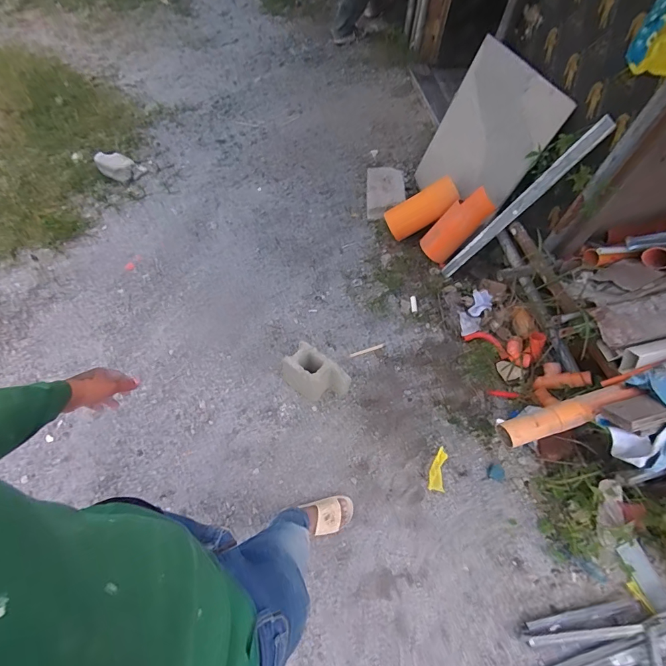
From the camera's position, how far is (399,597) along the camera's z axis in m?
1.308

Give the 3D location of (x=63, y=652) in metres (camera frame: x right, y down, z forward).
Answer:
(-0.139, 0.166, 0.203)

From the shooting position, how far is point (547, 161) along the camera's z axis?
1.471 meters

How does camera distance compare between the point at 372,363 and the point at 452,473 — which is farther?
the point at 372,363

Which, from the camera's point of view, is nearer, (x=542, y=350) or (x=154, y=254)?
(x=542, y=350)

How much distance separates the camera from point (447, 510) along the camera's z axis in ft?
4.717

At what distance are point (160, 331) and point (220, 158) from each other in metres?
1.194

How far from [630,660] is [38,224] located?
2.986 metres

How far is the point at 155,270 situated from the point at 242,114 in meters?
1.332

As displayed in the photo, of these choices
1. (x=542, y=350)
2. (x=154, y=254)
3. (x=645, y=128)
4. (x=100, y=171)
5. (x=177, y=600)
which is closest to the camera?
(x=177, y=600)

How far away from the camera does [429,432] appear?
157.8 cm

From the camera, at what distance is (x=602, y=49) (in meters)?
1.265

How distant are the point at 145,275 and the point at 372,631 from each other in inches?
68.03

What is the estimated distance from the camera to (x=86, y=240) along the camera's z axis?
199.8 centimetres

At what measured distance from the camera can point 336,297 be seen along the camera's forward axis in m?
1.886

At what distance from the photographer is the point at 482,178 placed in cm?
179.7

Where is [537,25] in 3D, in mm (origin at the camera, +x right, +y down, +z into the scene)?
(784, -1179, 1499)

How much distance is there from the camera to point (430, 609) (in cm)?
129.4

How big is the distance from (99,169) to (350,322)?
1.675m

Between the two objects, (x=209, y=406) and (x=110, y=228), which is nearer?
(x=209, y=406)

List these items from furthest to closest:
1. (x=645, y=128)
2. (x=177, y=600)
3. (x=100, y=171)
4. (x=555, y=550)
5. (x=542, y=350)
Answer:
(x=100, y=171), (x=542, y=350), (x=555, y=550), (x=645, y=128), (x=177, y=600)

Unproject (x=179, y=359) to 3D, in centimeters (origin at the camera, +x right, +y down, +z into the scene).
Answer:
(-65.9, 11.3, 167.9)

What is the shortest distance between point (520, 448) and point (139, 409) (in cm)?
152.2
